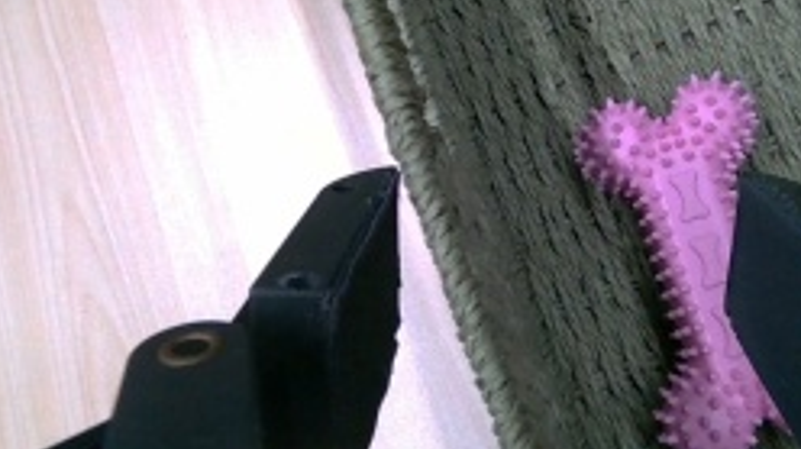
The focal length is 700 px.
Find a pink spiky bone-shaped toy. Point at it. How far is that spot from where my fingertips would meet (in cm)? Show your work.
Where the fingertips would meet: at (551, 208), depth ~ 11.2 cm
Pink spiky bone-shaped toy: at (666, 159), depth ~ 21.4 cm
Ahead = object depth - fingertip depth = 21.4 - 11.2 = 10.2 cm
Right of the fingertips ~ 4.3 cm
Down from the fingertips ~ -0.9 cm
Straight-line distance = sqrt(ahead**2 + right**2 + down**2) = sqrt(10.2**2 + 4.3**2 + (-0.9)**2) = 11.1 cm
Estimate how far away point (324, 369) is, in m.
0.071
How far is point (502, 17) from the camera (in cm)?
26.4
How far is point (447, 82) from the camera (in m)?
0.262
